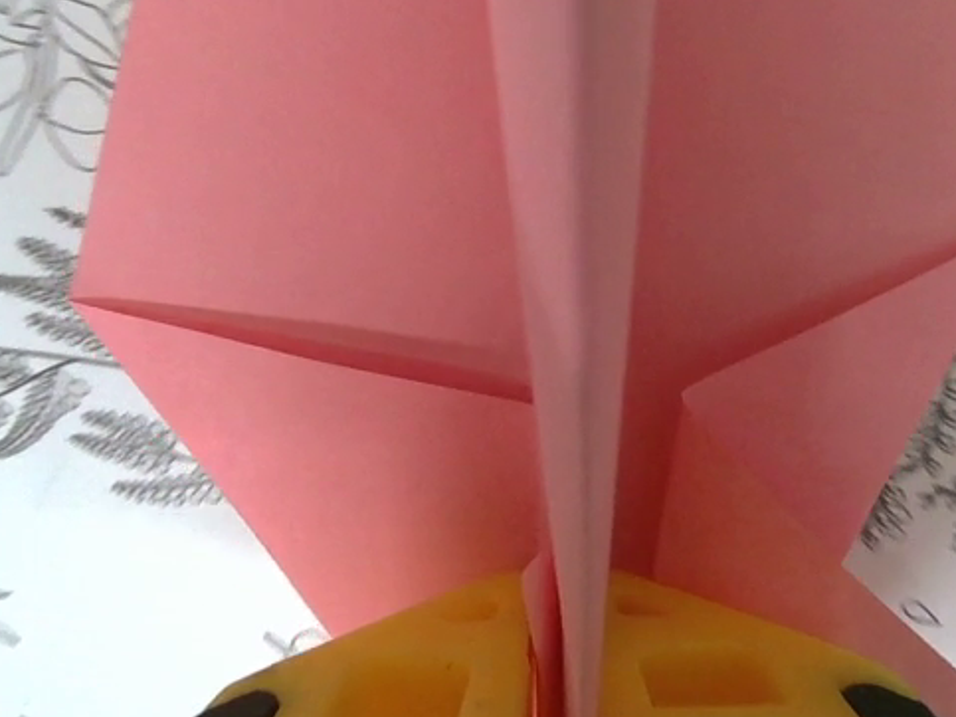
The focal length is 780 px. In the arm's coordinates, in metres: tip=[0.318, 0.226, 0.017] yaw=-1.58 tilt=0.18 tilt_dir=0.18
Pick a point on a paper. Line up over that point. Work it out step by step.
Paper: at (529, 30)
Where the gripper would land: (556, 601)
Offset right in the image ≈ -0.003 m
Offset up in the image ≈ 0.066 m
Image right, in the arm's axes = (cos(yaw), sin(yaw)) = (cos(-1.58), sin(-1.58)) = (-0.009, -1.000)
Image up, in the arm's axes = (-sin(yaw), cos(yaw)) = (1.000, -0.009)
Move = offset right × image right + offset up × image up = -0.003 × (-0.009, -1.000) + 0.066 × (1.000, -0.009) = (0.066, 0.002) m
New position = tip + move = (0.318, 0.226) + (0.066, 0.002) = (0.384, 0.228) m
Distance to move = √(0.066² + 0.002²) = 0.066 m
Lined up before the move (within 0.02 m)? 0.066 ≥ 0.02, so no
